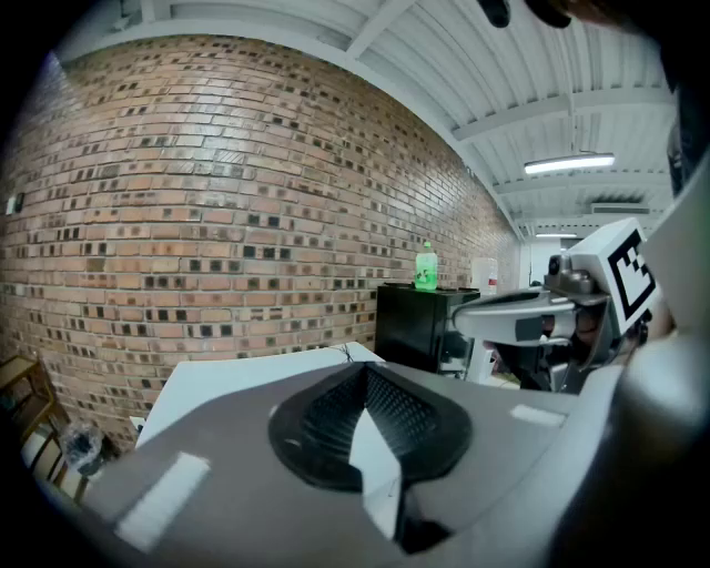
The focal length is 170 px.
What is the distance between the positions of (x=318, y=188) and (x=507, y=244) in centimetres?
380.6

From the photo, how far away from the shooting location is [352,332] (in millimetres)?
817

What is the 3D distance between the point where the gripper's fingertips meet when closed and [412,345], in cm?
64.4

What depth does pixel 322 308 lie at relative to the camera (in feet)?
2.368

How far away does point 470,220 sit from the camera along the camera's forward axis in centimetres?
152.4

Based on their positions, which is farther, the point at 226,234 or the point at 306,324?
the point at 306,324

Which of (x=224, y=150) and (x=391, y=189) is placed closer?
(x=224, y=150)

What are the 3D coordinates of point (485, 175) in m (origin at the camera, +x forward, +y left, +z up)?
(1.878, -1.873, 1.580)

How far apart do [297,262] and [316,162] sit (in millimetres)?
453

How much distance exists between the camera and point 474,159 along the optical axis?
1.753 m

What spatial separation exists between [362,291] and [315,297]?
241mm

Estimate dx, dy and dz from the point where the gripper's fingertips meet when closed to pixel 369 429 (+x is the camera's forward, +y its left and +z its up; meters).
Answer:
(0.226, -0.020, -0.313)

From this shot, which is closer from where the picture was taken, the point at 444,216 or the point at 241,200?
the point at 241,200

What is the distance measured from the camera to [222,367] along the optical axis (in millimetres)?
462

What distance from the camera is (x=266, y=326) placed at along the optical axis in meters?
0.596

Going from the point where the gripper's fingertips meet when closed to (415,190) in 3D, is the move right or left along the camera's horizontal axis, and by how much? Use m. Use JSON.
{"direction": "right", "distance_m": 0.368}

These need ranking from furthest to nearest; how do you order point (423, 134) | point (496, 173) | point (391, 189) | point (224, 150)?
point (496, 173), point (423, 134), point (391, 189), point (224, 150)

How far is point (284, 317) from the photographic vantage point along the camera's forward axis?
633mm

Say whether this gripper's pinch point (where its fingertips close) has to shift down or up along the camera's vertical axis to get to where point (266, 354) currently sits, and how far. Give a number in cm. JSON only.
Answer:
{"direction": "down", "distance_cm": 23.9}

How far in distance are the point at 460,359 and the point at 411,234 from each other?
75.6 centimetres

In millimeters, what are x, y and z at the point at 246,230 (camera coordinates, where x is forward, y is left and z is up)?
(527, 404, 190)

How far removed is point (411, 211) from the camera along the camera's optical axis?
0.982m

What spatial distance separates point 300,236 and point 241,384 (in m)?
0.566

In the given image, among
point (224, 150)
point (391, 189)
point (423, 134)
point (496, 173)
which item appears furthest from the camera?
point (496, 173)

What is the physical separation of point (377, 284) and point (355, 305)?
16.9 cm

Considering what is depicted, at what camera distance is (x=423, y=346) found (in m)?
0.625

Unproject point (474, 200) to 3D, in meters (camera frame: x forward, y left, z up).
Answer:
(1.581, -1.321, 0.942)
